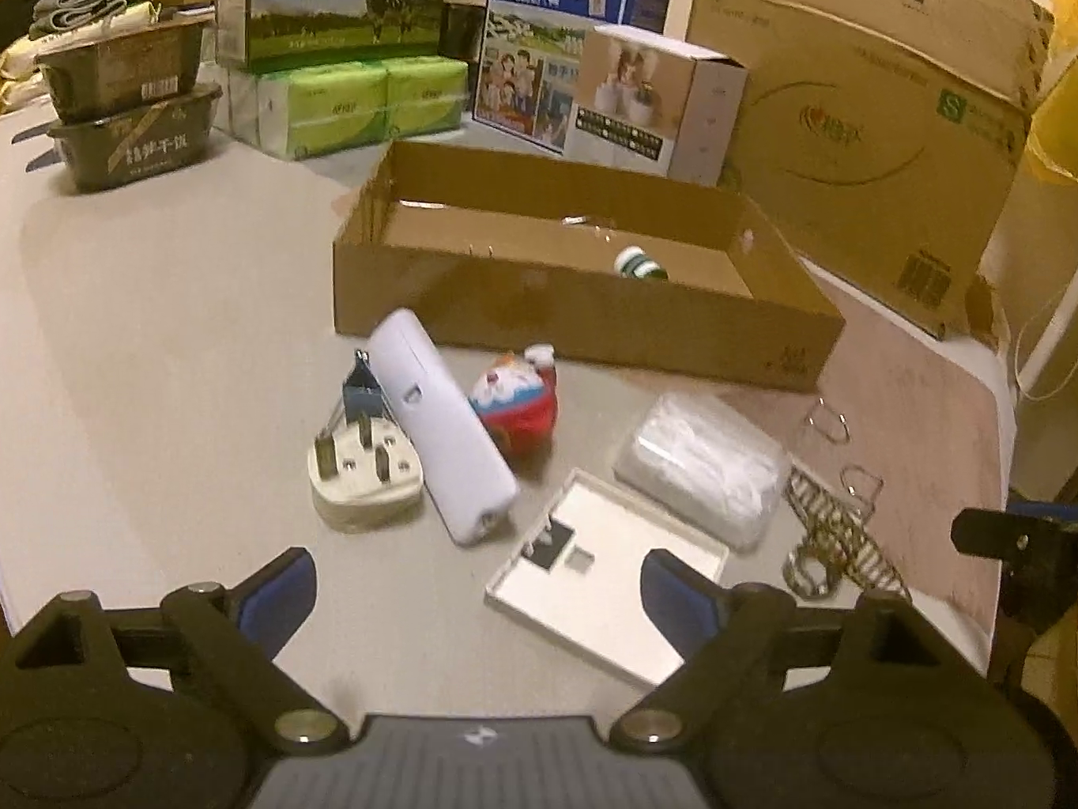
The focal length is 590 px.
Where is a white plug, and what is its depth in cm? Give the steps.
Position in the image: (366, 474)
Edge pixels: (313, 497), (415, 450)
Size in the image = sqrt((415 - 313)^2 + (497 - 450)^2) = 112 px
Actual size: about 5.2 cm
Distance from the camera = focal length * actual size / size in the image = 590 * 5.2 / 112 = 27.4 cm
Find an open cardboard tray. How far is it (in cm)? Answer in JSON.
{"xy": [575, 324], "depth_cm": 35.1}
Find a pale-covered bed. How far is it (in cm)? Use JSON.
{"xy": [164, 356], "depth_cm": 32.9}
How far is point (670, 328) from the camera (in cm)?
34.9
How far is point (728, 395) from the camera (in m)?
0.37
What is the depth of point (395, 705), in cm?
20.1
